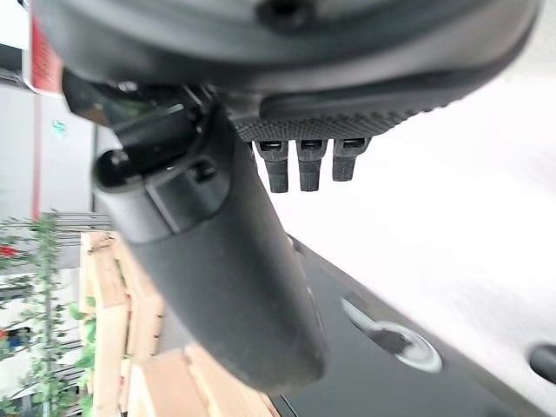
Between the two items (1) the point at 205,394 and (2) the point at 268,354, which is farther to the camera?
(1) the point at 205,394

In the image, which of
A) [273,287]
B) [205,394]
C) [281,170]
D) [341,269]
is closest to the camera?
[273,287]

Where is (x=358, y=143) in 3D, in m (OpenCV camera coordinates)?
(0.035, -0.031, 0.110)

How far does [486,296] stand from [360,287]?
266 millimetres

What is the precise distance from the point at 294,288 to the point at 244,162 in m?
0.037

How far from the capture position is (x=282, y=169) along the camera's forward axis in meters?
0.149

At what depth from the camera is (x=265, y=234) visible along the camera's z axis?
63mm

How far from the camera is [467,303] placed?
509 mm

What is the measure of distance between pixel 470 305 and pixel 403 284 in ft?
0.424

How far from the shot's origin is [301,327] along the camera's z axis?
0.073 m

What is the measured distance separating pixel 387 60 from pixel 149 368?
447mm

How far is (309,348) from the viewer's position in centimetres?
7.7

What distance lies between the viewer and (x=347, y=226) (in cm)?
71.8

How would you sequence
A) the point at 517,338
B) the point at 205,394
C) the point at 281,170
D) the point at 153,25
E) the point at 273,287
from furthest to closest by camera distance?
the point at 517,338, the point at 205,394, the point at 281,170, the point at 273,287, the point at 153,25

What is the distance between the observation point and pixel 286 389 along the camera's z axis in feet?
0.254

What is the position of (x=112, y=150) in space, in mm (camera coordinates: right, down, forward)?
(-33, -13, 54)

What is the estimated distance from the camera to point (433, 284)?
0.554 metres

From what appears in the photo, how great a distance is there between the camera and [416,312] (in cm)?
58.0

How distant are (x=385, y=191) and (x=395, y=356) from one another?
1.181 ft

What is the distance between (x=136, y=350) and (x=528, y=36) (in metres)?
0.865

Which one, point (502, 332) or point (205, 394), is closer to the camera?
point (205, 394)

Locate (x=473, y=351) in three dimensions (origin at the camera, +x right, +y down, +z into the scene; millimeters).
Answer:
(387, 266, 502)
